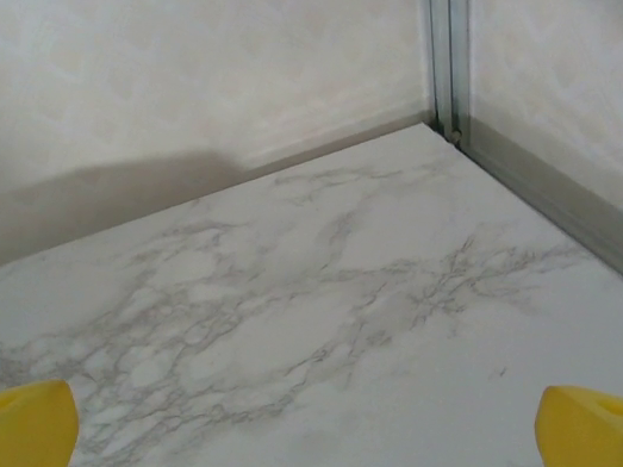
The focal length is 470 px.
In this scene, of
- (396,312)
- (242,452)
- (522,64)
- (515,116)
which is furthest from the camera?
(515,116)

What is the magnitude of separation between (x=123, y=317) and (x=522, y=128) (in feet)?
1.249

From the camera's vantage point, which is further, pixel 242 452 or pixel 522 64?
pixel 522 64

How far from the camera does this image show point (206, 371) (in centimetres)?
30.5

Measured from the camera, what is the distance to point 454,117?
51.3 centimetres

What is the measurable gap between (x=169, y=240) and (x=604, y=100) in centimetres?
36.3

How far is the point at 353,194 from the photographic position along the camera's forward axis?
16.79 inches

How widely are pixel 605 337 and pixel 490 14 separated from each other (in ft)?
0.953

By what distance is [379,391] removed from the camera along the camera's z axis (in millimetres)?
270

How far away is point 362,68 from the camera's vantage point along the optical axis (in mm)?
474

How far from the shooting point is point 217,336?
0.325m

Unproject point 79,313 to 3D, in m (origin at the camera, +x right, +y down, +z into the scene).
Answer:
(-0.187, 0.065, 0.373)

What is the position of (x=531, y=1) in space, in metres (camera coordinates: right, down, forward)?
(0.169, -0.178, 0.358)

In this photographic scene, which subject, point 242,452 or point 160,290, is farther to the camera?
point 160,290

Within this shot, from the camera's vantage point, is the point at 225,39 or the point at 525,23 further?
the point at 225,39

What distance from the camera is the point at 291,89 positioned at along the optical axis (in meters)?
0.465

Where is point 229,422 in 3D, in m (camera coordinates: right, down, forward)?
(-0.048, 0.110, 0.273)

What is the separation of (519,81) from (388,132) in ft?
0.502

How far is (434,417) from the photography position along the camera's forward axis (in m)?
0.252

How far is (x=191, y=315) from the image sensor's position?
347mm

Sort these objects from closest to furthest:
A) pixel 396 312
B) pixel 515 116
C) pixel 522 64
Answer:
pixel 396 312
pixel 522 64
pixel 515 116

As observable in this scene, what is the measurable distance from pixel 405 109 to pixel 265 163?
16.6cm

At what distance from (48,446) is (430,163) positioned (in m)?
0.403
